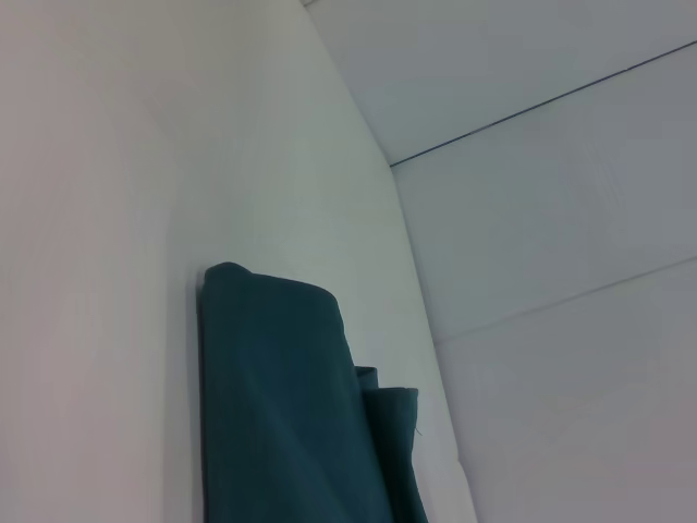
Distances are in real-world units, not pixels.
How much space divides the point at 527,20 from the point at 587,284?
1.373ft

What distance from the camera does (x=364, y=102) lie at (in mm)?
1122

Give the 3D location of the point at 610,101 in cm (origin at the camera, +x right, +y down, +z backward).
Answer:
(45.2, -27.5, -112.4)

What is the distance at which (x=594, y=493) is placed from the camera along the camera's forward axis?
83.5cm

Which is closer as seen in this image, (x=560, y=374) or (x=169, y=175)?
(x=169, y=175)

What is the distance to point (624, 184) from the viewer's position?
1038 millimetres

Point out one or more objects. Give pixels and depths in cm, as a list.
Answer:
- shirt (283, 403): 33.2 cm

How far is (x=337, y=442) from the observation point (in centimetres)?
33.4

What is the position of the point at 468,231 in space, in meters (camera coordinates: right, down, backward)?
(0.217, -0.058, -1.125)

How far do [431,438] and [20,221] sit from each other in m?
0.634

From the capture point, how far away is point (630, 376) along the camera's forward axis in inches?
34.97

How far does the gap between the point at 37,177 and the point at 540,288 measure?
2.811 ft

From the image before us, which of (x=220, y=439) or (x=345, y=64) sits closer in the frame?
(x=220, y=439)

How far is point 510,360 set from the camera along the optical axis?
3.197 ft

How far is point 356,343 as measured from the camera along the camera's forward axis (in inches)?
24.56

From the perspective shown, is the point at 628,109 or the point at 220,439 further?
the point at 628,109

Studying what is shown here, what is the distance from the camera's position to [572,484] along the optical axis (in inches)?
33.52

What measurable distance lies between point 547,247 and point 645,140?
0.770 ft
